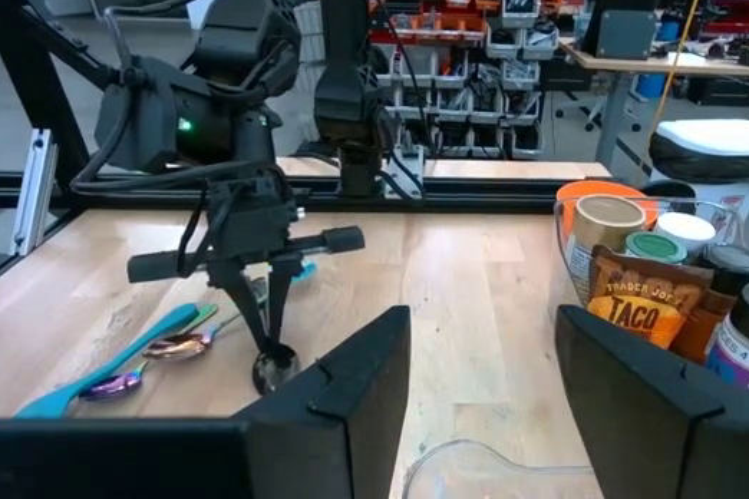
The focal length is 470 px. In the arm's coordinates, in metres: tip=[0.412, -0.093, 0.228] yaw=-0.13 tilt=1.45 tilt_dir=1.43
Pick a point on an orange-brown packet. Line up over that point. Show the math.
Orange-brown packet: at (653, 309)
Spot straight below the gripper: below the picture
Error right in the picture ≈ 0.143 m
Error up in the picture ≈ 0.172 m
Picture right, in the arm's axes = (cos(yaw), sin(yaw)) = (cos(-0.13), sin(-0.13)) = (0.992, -0.130)
Picture up, in the arm's axes = (-sin(yaw), cos(yaw)) = (0.130, 0.992)
Move = error right × picture right + error up × picture up = 0.143 × (0.992, -0.130) + 0.172 × (0.130, 0.992) = (0.164, 0.152) m
Target = tip + move = (0.412, -0.093) + (0.164, 0.152) = (0.576, 0.059) m
Length of the move = √(0.164² + 0.152²) = 0.224 m
Lined up to begin with (within 0.02 m)? 0.224 ≥ 0.02, so no
